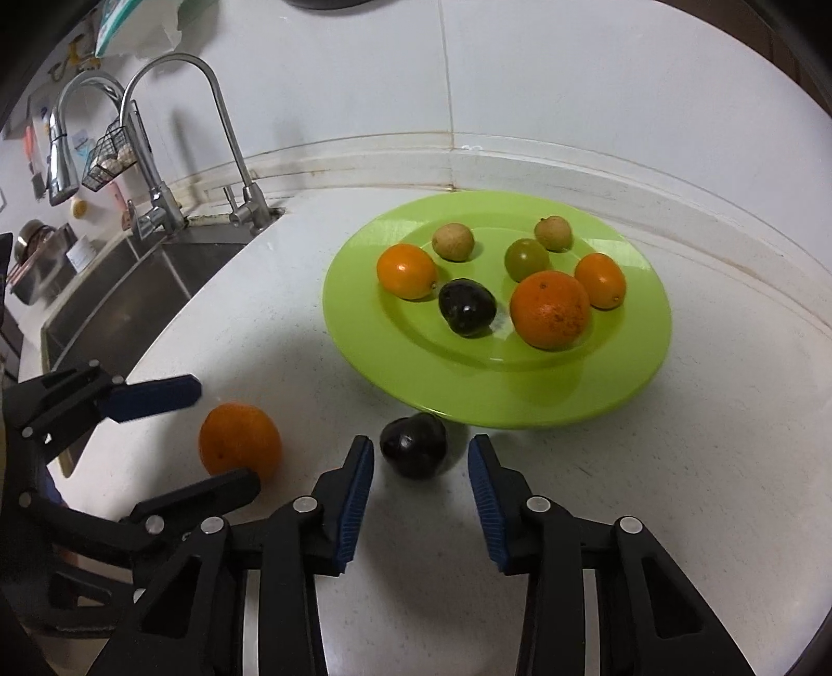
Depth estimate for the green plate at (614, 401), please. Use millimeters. 120 mm.
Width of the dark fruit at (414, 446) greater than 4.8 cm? No.
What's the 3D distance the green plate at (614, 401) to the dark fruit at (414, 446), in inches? 3.5 in.
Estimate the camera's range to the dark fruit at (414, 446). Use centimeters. 11.3 cm.
